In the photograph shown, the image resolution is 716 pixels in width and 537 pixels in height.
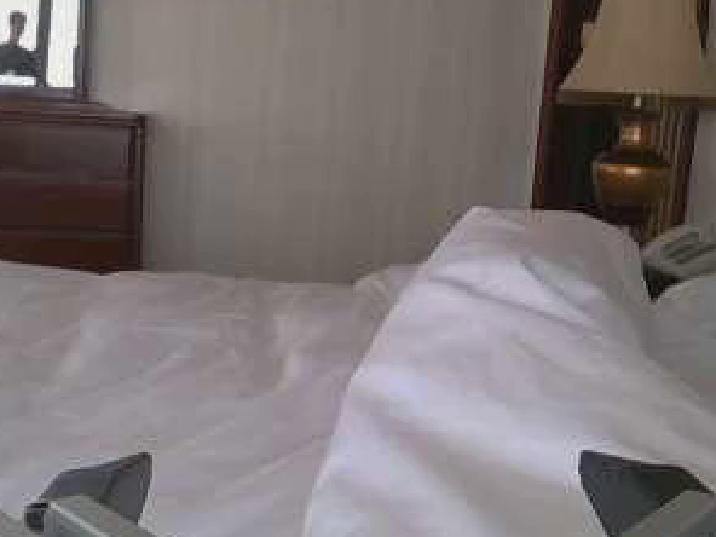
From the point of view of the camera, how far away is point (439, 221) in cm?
387.4

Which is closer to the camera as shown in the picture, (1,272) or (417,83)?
(1,272)

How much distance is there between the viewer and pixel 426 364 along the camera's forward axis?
0.527m

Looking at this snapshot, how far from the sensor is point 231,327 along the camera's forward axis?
137.2cm

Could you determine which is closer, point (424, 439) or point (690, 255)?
point (424, 439)

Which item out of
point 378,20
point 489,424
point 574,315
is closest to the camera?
point 489,424

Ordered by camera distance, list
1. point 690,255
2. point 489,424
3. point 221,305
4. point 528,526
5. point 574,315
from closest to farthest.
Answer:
point 528,526
point 489,424
point 574,315
point 221,305
point 690,255

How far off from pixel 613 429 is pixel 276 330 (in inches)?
40.17

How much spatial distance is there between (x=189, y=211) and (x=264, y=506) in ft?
9.759

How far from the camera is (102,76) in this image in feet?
11.590

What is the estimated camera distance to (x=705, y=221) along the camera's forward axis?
2.658 m

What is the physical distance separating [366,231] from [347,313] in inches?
93.00

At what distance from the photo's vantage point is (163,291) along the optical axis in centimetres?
152.9

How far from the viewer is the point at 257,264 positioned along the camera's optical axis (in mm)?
3762

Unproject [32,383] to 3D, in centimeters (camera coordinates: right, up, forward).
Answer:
(-36.2, -12.8, 104.9)

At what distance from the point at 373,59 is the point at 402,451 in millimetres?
3371

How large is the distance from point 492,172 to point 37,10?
1856 mm

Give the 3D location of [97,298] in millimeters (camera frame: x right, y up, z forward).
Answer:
(-412, -48, 1498)

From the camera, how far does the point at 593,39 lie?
2573mm

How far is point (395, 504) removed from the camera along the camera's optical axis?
43.5cm

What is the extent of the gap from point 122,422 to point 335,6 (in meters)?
2.945

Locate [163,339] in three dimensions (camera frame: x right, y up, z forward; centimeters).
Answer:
(-25.8, -9.4, 125.6)

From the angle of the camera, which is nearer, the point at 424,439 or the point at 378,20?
the point at 424,439
